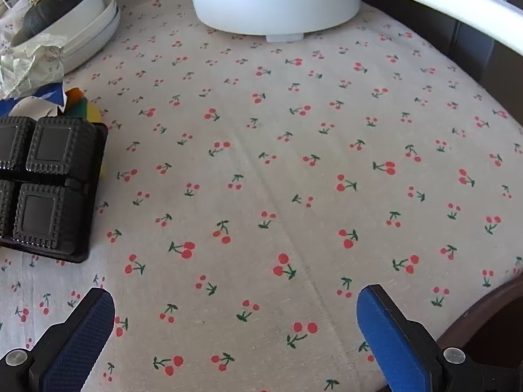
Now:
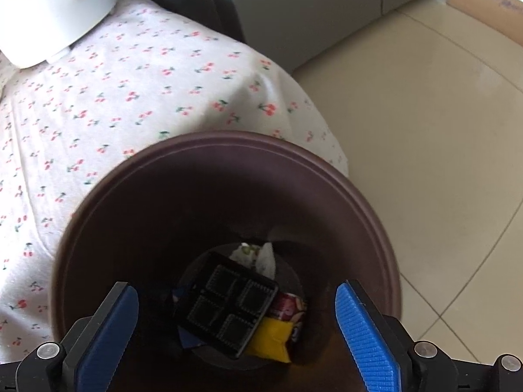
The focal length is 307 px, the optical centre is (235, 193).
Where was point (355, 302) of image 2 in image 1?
on the gripper
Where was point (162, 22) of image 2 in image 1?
[450, 69]
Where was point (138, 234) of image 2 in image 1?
hidden
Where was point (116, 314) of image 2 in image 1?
on the gripper
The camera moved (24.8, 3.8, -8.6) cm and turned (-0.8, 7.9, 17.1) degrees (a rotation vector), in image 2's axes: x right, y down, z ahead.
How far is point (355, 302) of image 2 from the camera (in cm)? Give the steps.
Same point in image 1: it moves with the camera, so can't triangulate
Estimated depth ≈ 9.3 cm
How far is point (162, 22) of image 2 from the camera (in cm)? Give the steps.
Same point in image 1: (450, 69)
Lens distortion: too large to triangulate
Estimated depth ≈ 36.1 cm
